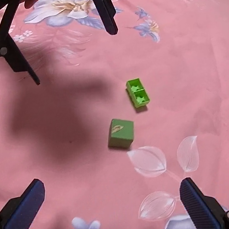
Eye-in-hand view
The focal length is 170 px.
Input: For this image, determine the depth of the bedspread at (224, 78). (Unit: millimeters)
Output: The camera is separated from the bedspread at (224, 78) by 320 mm.
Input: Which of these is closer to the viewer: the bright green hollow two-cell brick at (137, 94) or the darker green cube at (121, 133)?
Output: Measured from the camera, the closer of the bright green hollow two-cell brick at (137, 94) and the darker green cube at (121, 133) is the darker green cube.
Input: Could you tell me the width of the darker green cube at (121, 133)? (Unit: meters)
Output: From the image, the width of the darker green cube at (121, 133) is estimated at 0.032 m.
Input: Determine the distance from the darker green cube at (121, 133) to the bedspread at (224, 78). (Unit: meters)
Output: Going straight from the darker green cube at (121, 133) to the bedspread at (224, 78) covers 0.305 m.
